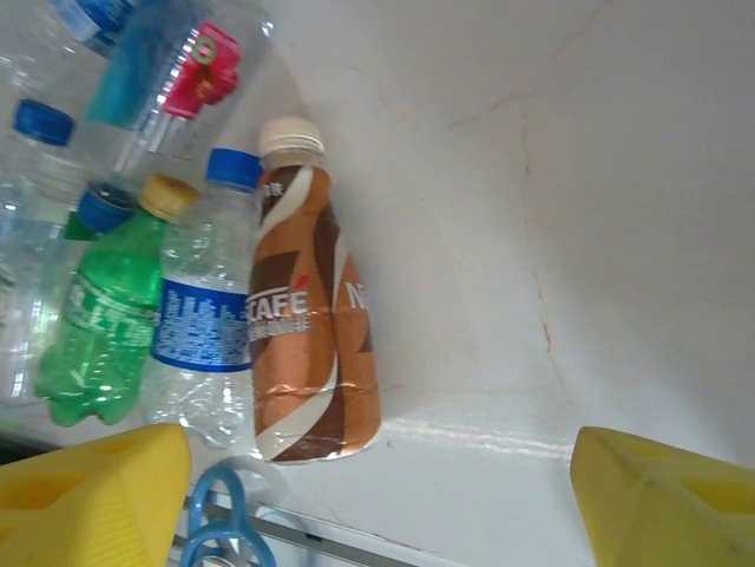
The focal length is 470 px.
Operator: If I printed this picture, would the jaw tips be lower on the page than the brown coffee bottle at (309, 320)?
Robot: yes
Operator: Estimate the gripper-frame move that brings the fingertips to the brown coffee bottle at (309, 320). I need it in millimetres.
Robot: 30 millimeters left, 31 millimeters down, 102 millimeters forward
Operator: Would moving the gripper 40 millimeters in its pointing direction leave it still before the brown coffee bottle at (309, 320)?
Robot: yes
